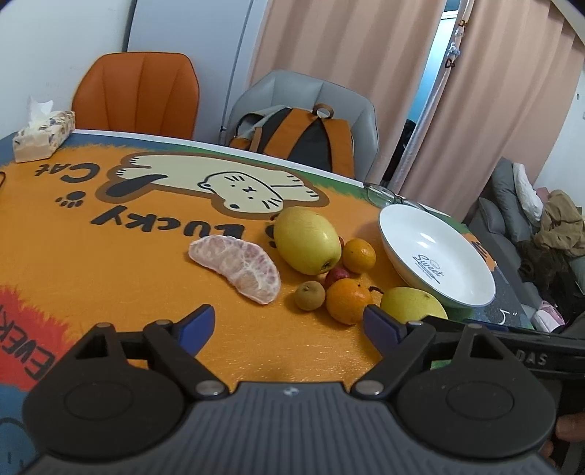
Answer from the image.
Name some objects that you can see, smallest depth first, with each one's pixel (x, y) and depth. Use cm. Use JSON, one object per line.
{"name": "yellow-green pear", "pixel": [405, 304], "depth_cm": 21.5}
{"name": "small brown fruit", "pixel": [310, 295], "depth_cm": 23.4}
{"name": "peeled pomelo segment", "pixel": [246, 265], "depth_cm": 24.7}
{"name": "yellow-green pear", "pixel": [304, 238], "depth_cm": 25.1}
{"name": "dark red fruit", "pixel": [338, 272], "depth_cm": 26.4}
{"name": "white bowl", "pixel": [431, 257], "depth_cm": 37.5}
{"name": "clear eyeglasses", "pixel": [378, 196], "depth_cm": 47.1}
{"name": "orange black backpack", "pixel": [313, 138], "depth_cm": 72.2}
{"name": "gray leather chair", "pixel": [281, 87], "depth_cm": 78.0}
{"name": "orange leather chair", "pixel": [156, 93], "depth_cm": 78.6}
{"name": "gray sofa", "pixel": [499, 221], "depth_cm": 159.2}

